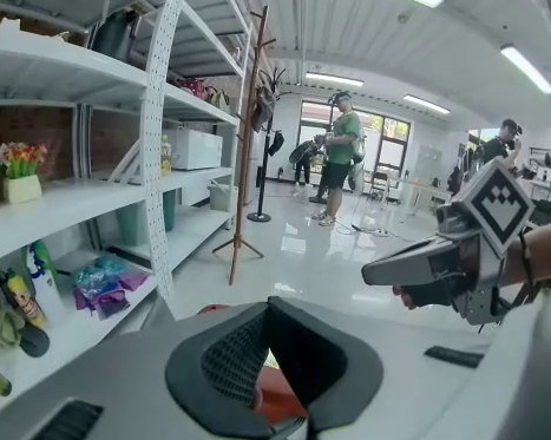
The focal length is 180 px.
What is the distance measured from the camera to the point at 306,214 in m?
2.597

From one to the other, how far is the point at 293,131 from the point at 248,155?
3.031 metres

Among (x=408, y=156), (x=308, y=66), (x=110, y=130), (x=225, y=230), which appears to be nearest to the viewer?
(x=110, y=130)

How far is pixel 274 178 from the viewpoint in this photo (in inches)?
203.08

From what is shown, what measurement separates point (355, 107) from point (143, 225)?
5.754m

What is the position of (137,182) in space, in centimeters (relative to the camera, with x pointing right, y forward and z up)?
(-65.0, 69.2, 17.7)

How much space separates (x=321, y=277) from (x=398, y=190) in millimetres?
5611

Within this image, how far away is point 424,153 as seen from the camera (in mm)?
4238

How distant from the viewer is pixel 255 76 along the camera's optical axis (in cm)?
83.2

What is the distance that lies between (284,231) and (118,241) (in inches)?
58.29

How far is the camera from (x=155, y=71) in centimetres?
44.8

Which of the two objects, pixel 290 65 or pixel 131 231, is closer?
pixel 131 231

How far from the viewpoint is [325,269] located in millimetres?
1326

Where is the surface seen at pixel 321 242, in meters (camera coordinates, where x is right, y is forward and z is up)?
(0.467, 1.766, -0.228)

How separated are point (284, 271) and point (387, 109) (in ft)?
18.721

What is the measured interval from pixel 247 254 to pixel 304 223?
41.31 inches

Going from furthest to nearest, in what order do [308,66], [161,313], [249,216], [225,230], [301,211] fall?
[308,66], [301,211], [249,216], [225,230], [161,313]

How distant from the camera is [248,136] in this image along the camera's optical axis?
95.2 cm

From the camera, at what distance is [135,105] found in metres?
0.822

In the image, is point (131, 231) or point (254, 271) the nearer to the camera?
point (131, 231)

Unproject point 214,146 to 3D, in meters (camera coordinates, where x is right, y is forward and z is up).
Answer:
(-0.458, 1.224, 0.552)

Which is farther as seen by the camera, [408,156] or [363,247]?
[408,156]

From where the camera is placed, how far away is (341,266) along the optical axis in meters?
1.401
